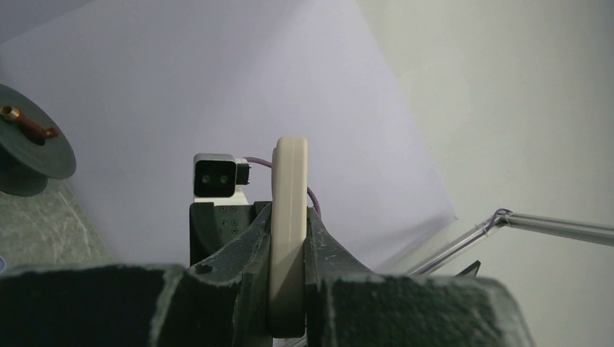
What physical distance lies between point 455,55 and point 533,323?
944 millimetres

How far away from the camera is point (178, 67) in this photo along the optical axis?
2.598 feet

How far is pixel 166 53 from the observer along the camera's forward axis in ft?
2.582

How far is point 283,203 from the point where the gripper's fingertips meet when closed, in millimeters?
41

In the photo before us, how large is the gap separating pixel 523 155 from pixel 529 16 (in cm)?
46.5

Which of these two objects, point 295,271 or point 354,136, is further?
point 354,136

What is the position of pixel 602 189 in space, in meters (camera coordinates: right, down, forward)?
(1.076, 0.052, 1.122)

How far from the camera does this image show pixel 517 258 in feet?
3.404

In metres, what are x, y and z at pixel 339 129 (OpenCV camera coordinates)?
(0.094, -0.128, 0.877)

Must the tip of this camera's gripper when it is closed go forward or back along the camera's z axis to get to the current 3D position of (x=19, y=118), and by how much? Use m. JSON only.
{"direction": "forward", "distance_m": 0.375}

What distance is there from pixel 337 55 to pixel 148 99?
0.511 meters

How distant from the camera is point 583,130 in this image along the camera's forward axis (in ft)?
3.592

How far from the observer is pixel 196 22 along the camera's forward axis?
79.9 cm

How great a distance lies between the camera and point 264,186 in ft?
2.679

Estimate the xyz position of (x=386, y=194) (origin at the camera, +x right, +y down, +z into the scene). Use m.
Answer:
(0.233, 0.054, 0.912)

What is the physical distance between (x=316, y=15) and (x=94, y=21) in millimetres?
562

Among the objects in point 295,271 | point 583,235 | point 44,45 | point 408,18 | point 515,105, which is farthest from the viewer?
point 515,105

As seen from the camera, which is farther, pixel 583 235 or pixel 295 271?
pixel 583 235

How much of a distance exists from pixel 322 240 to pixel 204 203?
215mm

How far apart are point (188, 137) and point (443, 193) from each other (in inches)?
29.66

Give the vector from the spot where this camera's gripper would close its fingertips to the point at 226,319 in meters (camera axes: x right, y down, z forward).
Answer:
(-0.008, 0.008, -0.095)

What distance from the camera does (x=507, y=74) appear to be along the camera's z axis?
1016 mm

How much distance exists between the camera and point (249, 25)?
823 mm

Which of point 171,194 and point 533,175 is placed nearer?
point 171,194

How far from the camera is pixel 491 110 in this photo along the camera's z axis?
1.007m

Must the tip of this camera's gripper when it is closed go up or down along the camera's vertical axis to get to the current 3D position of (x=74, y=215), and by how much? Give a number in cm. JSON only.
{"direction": "down", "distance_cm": 6.8}

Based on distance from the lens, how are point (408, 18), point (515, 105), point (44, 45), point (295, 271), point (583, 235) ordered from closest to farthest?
1. point (295, 271)
2. point (583, 235)
3. point (44, 45)
4. point (408, 18)
5. point (515, 105)
